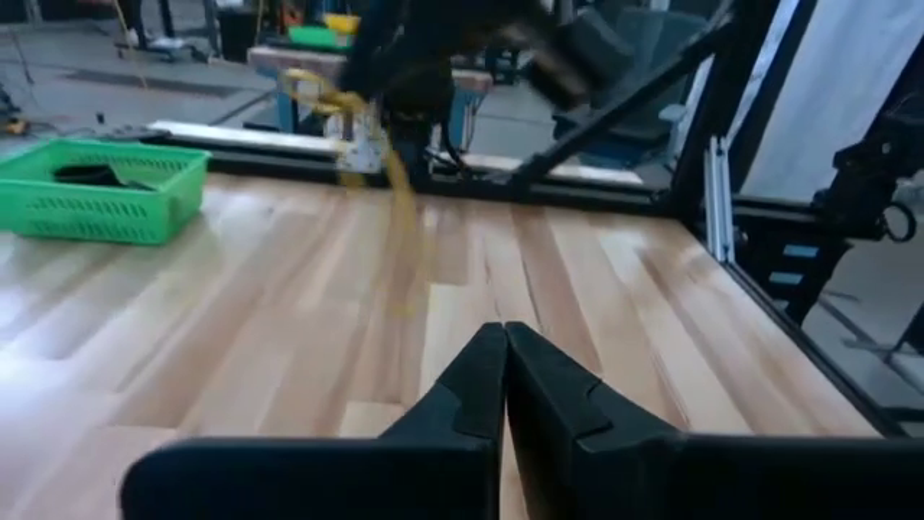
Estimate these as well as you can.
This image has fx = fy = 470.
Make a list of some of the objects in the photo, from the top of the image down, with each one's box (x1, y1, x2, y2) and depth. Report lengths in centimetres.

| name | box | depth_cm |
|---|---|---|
| black office chair | [553, 1, 707, 168] | 248.2 |
| green plastic basket | [0, 140, 209, 244] | 38.3 |
| black object | [53, 165, 153, 191] | 43.2 |
| black object | [736, 227, 852, 324] | 63.3 |

